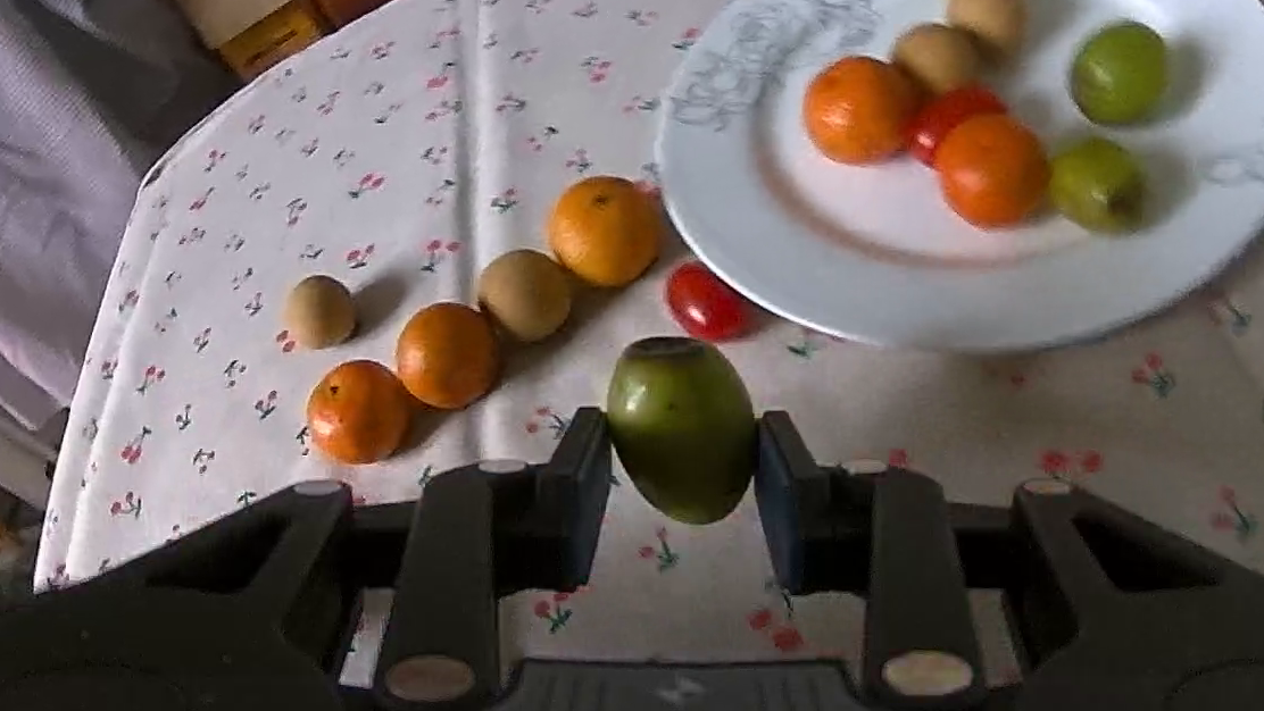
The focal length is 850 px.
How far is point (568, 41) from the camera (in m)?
0.365
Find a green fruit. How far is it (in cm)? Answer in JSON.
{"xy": [682, 443], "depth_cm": 13.4}
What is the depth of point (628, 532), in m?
0.202
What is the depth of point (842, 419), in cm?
20.2
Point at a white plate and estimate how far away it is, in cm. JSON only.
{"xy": [916, 308], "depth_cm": 20.3}
